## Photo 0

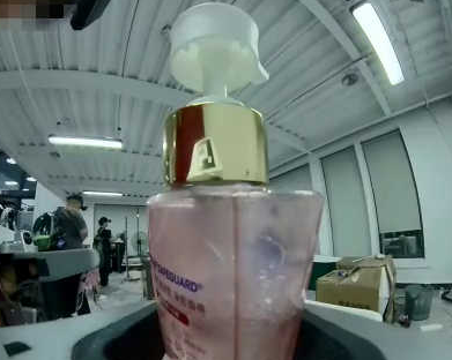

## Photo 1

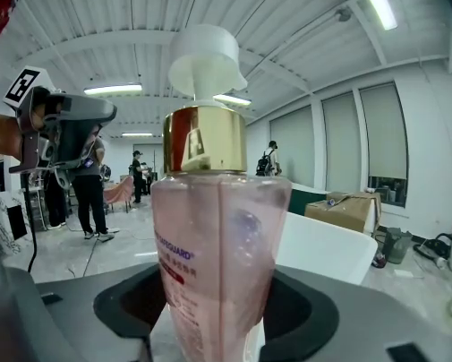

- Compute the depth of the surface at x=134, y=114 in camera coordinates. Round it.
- 3.9 meters
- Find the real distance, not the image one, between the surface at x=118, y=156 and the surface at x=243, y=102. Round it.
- 5.3 meters
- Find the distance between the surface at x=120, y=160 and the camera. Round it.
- 4.8 meters
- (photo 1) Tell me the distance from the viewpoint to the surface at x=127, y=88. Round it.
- 2.1 meters
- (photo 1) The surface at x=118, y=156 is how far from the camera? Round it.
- 4.8 meters
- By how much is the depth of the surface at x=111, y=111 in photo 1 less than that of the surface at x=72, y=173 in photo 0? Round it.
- 4.0 meters
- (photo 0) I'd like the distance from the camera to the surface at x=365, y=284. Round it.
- 1.2 meters
